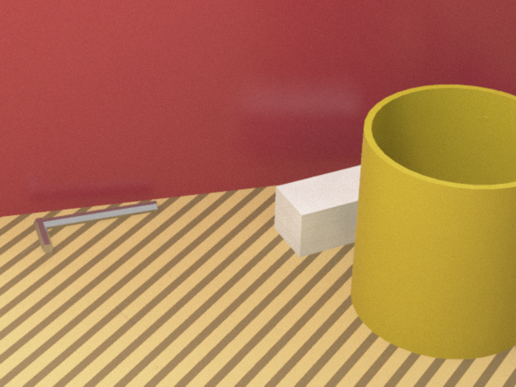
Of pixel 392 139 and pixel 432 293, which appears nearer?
pixel 432 293

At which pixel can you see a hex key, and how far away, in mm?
[86, 218], 608 mm

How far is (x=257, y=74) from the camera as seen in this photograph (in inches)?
23.78

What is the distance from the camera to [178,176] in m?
0.62

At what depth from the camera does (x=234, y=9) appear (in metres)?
0.58

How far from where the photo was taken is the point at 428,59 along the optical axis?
62.2 centimetres

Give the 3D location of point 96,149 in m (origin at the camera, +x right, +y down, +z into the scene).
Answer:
(-0.076, -0.021, 0.605)

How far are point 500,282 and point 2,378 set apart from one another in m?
0.20

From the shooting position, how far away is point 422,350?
0.54m

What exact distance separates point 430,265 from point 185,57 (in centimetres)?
15.7

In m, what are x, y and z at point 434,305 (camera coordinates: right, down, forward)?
(0.071, 0.045, 0.521)

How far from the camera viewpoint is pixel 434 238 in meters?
0.50

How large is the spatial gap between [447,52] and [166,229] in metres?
0.16

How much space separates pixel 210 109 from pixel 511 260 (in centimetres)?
17.0

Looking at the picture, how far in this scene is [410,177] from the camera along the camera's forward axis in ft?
1.63

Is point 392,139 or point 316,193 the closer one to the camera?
point 392,139

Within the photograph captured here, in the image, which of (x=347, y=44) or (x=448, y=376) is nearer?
(x=448, y=376)

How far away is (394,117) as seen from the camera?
0.55 m
